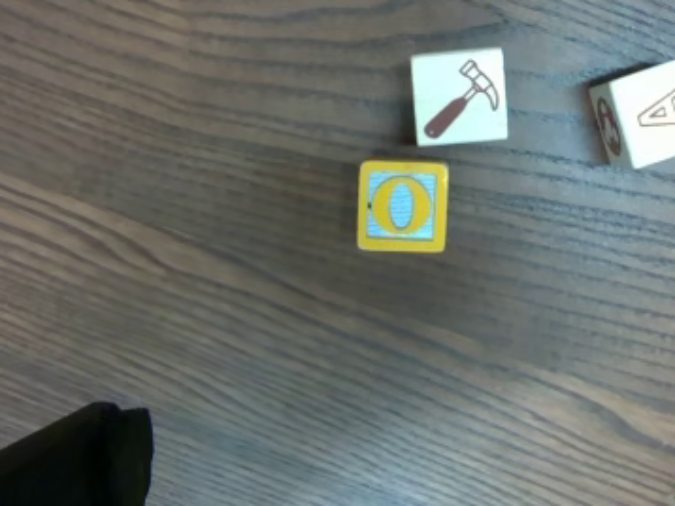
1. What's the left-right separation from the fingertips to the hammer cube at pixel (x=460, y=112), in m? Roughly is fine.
Best guess: 0.01 meters right.
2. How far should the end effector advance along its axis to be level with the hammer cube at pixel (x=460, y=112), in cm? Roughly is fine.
Around 13 centimeters to go.
